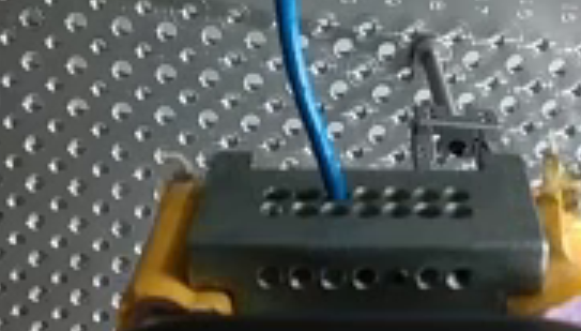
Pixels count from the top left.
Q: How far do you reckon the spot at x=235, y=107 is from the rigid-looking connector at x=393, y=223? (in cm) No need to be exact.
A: 33 centimetres
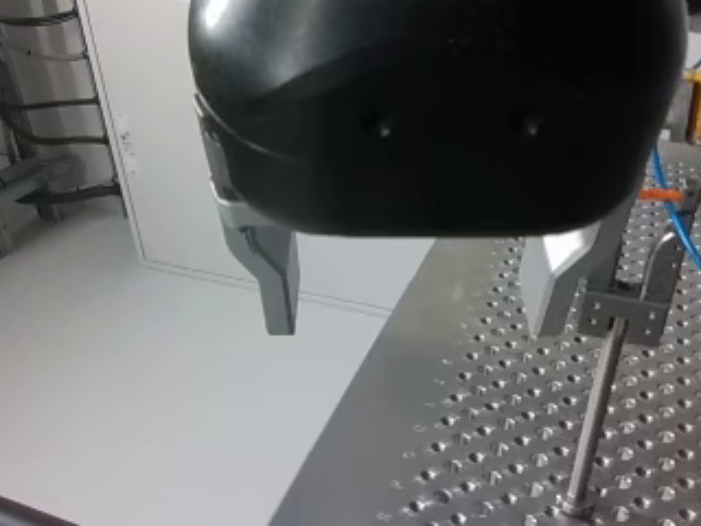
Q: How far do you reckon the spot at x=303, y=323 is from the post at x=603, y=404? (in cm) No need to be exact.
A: 130 centimetres
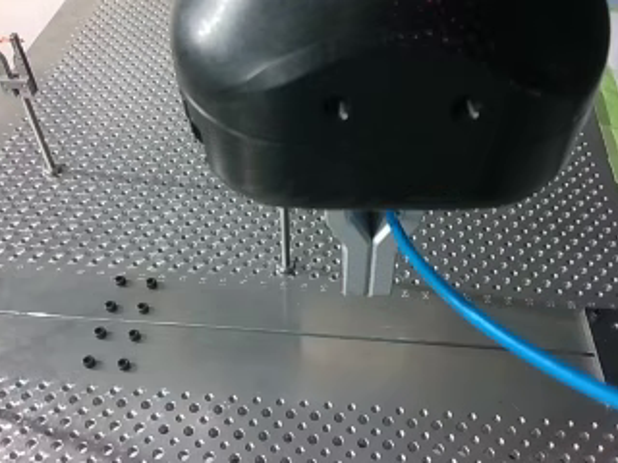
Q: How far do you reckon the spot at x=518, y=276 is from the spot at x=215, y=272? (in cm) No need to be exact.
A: 30 centimetres
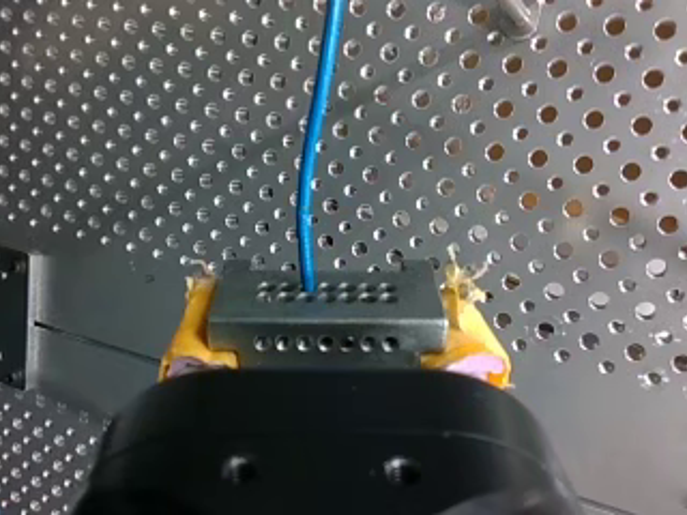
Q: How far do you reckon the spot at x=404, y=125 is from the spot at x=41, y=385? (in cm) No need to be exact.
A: 31 centimetres
